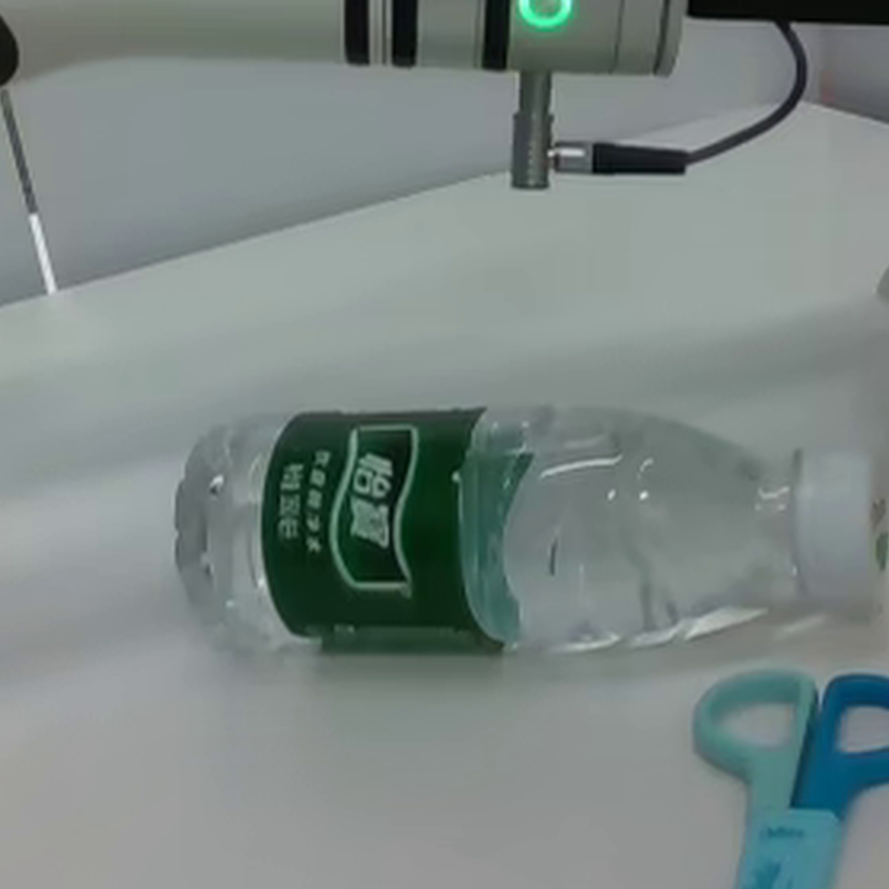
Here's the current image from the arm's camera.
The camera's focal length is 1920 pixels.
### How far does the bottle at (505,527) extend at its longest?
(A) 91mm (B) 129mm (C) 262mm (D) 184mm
(D)

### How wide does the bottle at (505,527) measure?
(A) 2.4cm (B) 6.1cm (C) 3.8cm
(B)

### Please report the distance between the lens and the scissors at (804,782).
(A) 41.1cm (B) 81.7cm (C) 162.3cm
(A)

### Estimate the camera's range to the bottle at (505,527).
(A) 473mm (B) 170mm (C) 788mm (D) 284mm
(A)

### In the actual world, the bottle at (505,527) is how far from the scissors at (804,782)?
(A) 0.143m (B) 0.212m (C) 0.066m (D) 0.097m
(D)

